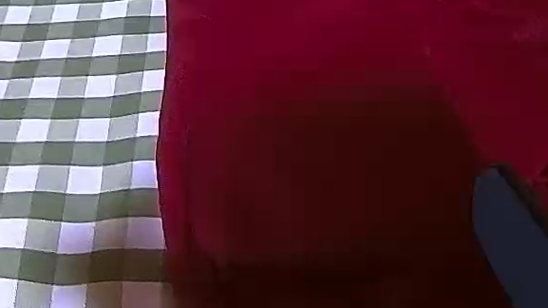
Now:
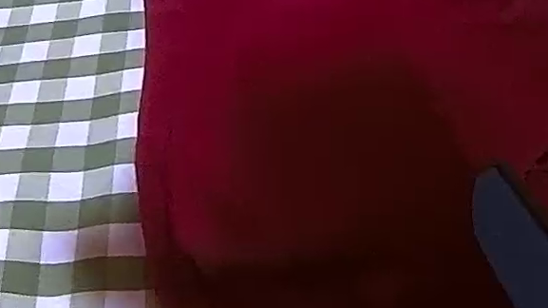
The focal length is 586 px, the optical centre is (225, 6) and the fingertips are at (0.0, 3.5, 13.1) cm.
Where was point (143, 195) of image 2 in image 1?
[163, 191]
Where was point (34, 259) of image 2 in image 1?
[52, 249]
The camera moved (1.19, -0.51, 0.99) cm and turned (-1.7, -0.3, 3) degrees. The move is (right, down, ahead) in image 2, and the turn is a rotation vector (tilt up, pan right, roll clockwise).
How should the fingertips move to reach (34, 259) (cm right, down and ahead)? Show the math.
Same point in image 1: (52, 249)
Lens distortion: too large to triangulate
Estimated depth ≈ 20.3 cm
Right of the camera ≈ -7.4 cm
Down from the camera ≈ 9.8 cm
Offset = (right, down, depth) - fingertips = (-7.4, 9.8, 20.3) - (0.0, 3.5, 13.1) = (-7.4, 6.3, 7.2) cm
Between the fingers? no
